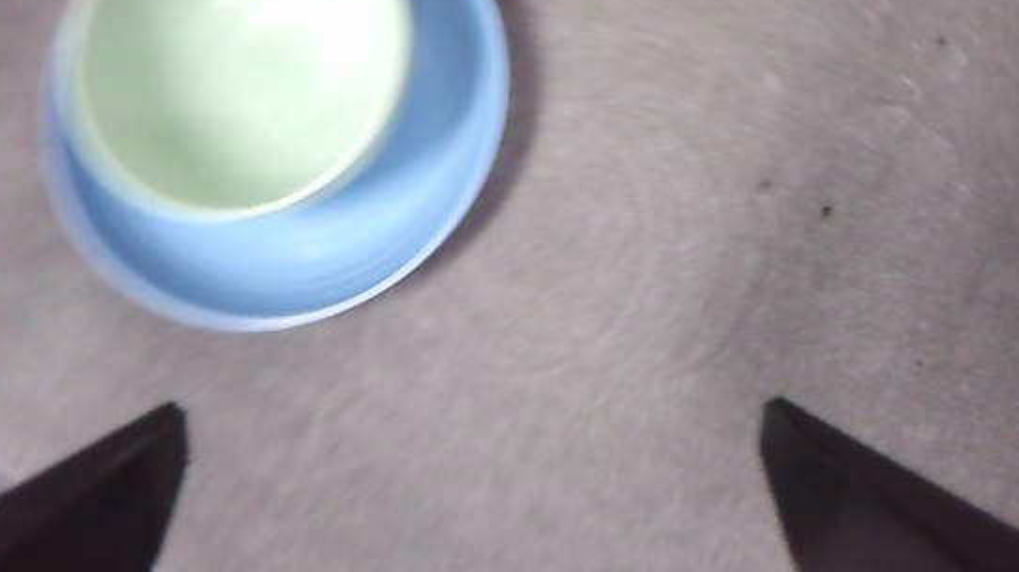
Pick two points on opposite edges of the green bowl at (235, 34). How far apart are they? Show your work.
Real size ≈ 13.7 cm
Edges: (68, 63), (409, 37)
Size in the image = √((409 - 68)² + (63 - 37)²) = 342 px
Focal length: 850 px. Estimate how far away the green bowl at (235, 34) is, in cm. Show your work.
Distance = focal length · real size / size in the image = 850 · 13.7 / 342 = 34.0 cm
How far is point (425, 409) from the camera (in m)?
0.336
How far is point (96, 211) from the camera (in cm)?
35.9
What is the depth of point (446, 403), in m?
0.335
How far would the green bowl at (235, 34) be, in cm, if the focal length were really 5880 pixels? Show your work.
Distance = focal length · real size / size in the image = 5880 · 13.7 / 342 = 235.5 cm
